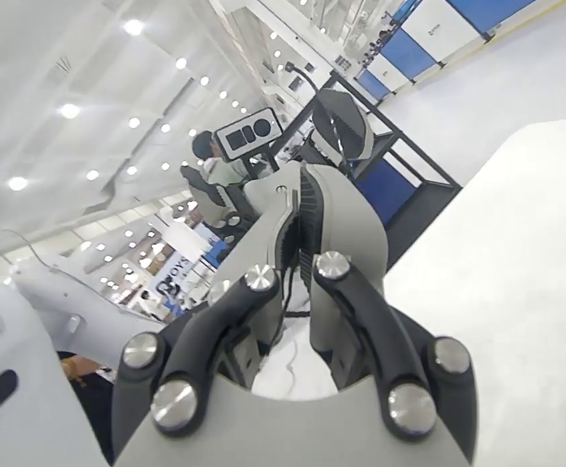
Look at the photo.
Distance from camera to point <478, 59>: does it exceed 100 cm? Format: JSON Answer: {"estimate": true}
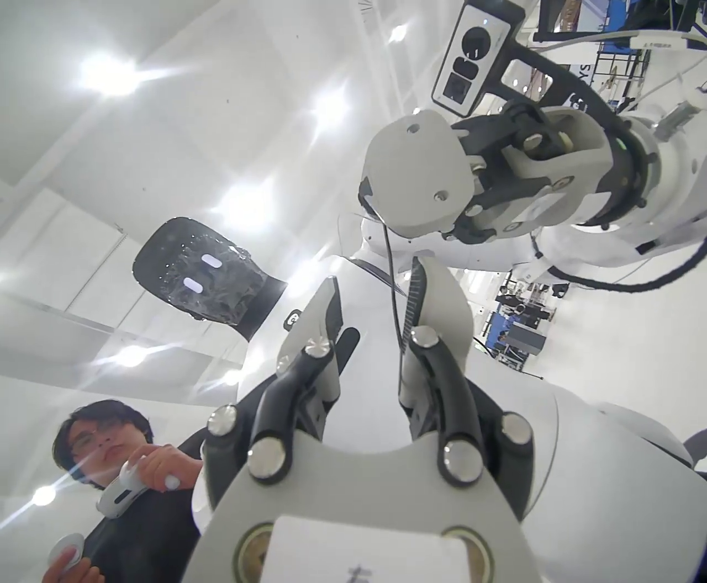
Distance from camera to point <320, 107>: does it exceed 200 cm? Format: JSON Answer: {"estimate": true}
